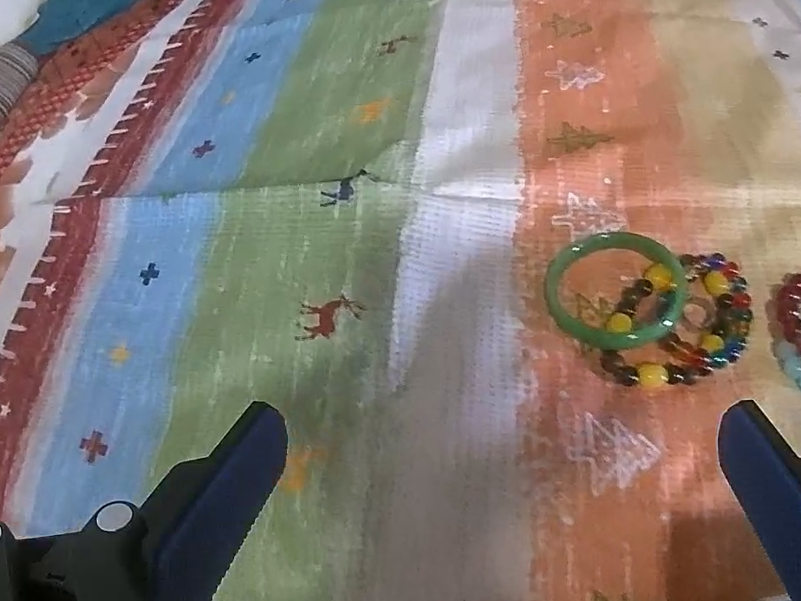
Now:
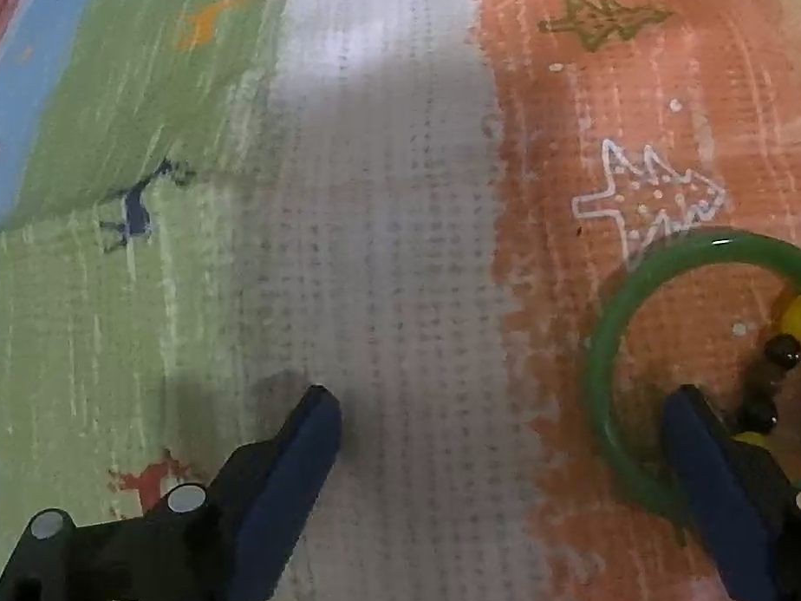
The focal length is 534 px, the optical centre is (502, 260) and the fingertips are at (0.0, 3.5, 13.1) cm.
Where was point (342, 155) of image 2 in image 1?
[449, 184]
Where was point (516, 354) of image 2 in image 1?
[517, 271]
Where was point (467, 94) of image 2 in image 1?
[509, 166]
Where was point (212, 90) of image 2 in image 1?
[382, 146]
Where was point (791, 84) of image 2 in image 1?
[670, 172]
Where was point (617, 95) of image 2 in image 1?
[578, 173]
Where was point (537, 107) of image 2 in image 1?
[540, 175]
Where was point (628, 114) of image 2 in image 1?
[582, 183]
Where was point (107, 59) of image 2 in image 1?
[306, 116]
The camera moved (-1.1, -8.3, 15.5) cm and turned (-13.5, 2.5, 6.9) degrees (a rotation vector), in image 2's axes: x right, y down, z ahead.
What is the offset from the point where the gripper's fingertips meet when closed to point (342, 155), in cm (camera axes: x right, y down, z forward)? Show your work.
Match in image 1: (449, 184)
Lens distortion: small
Without the rotation = (449, 184) rotated by (13.5, -2.5, -6.9) degrees = (404, 57)
Shift in y = 57 - 155 = -98 px
Pixels from centre = 57 - 260 = -203 px
Depth = (focal length * move down - pixels from centre * move ahead) / shift = (534 * (-8.3) - (-203) * 15.5) / (-98) = (-4432.2 - (-3146.5)) / (-98) = -1285.7 / (-98) = 13.1 cm
Right of the camera: about -4.1 cm
Down from the camera: about -2.7 cm
From the fingertips = (right, down, depth) - fingertips = (-4.1, -2.7, 13.1) - (0.0, 3.5, 13.1) = (-4.1, -6.2, 0.0) cm
Is that point where the fingertips would close? no
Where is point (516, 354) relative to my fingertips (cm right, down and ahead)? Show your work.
Match in image 1: (517, 271)
Lens distortion: small
Without the rotation = (517, 271) rotated by (13.5, -2.5, -6.9) degrees = (487, 143)
Shift in y = 143 - 354 = -211 px
Pixels from centre = 143 - 260 = -117 px
Depth = (focal length * move down - pixels from centre * move ahead) / shift = (534 * (-8.3) - (-117) * 15.5) / (-211) = (-4432.2 - (-1813.5)) / (-211) = -2618.7 / (-211) = 12.4 cm
Right of the camera = (x - centre x) * depth / focal length = (516 - 502) * 12.4 / 534 = 0.3 cm
Down from the camera = (y - centre y) * depth / focal length = (354 - 260) * 12.4 / 534 = 2.2 cm
From the fingertips = (right, down, depth) - fingertips = (0.3, 2.2, 12.4) - (0.0, 3.5, 13.1) = (0.3, -1.3, -0.7) cm
Is that point where the fingertips would close? maybe
